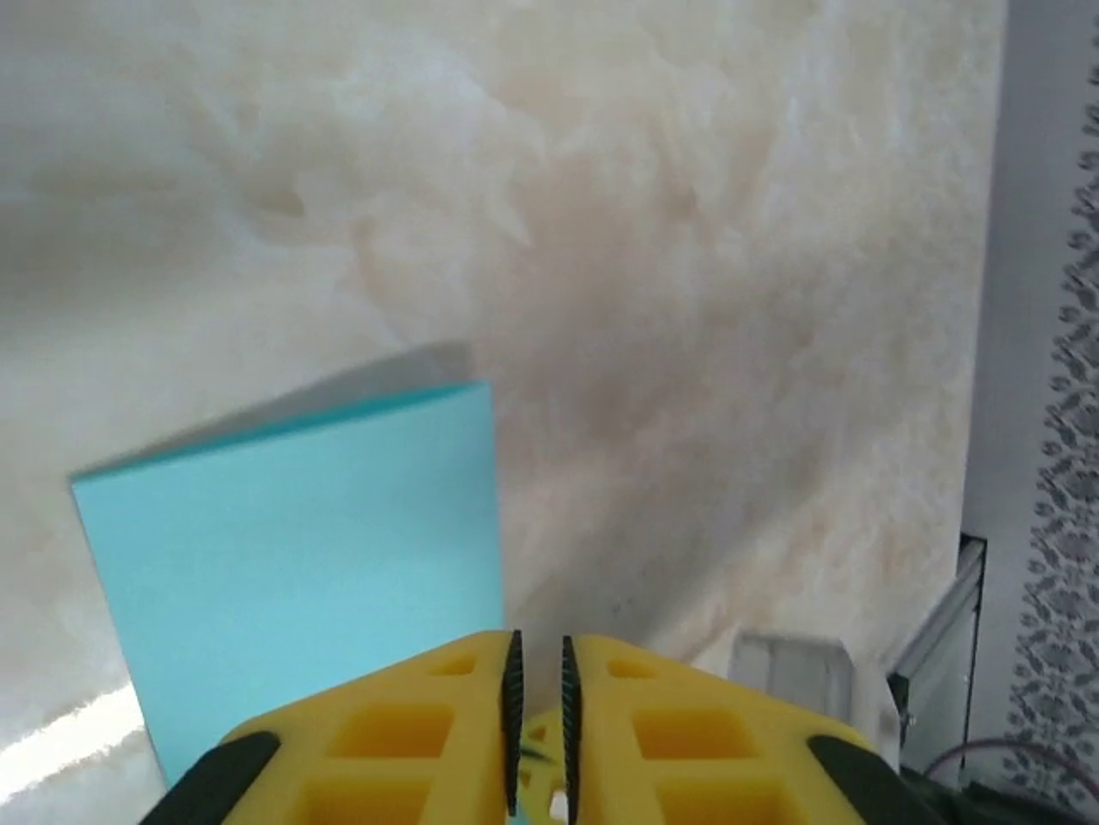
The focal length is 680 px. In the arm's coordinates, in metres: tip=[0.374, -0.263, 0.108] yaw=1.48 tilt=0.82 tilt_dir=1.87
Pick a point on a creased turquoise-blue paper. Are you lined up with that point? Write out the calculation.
Creased turquoise-blue paper: at (287, 559)
Where the gripper would land if lowered vertically: (267, 513)
Error right in the image ≈ 0.004 m
Error up in the image ≈ -0.013 m
Image right, in the arm's axes = (cos(yaw), sin(yaw)) = (cos(1.48), sin(1.48)) = (0.091, 0.996)
Image up, in the arm's axes = (-sin(yaw), cos(yaw)) = (-0.996, 0.091)
Move = error right · image right + error up · image up = 0.004 · (0.091, 0.996) + (-0.013) · (-0.996, 0.091) = (0.013, 0.003) m
New position = tip + move = (0.374, -0.263) + (0.013, 0.003) = (0.387, -0.260) m
Distance to move = √(0.013² + 0.003²) = 0.013 m
Lined up (within 0.02 m)? 0.013 < 0.02, so yes
